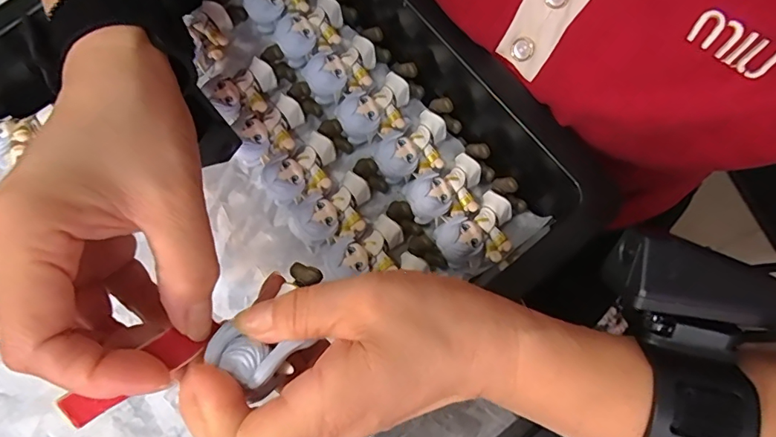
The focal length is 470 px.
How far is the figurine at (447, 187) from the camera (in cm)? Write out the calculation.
Endpoints: (405, 200), (481, 167)
Physical span ≈ 5.1 cm
Span in the image = √((481 - 405)² + (200 - 167)²) = 83 px
Distance from the camera = focal length · physical span / span in the image = 470 · 5.1 / 83 = 28.9 cm
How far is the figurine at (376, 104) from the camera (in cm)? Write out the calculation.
Endpoints: (341, 127), (409, 88)
Physical span ≈ 5.1 cm
Span in the image = √((409 - 341)² + (127 - 88)²) = 78 px
Distance from the camera = focal length · physical span / span in the image = 470 · 5.1 / 78 = 30.7 cm
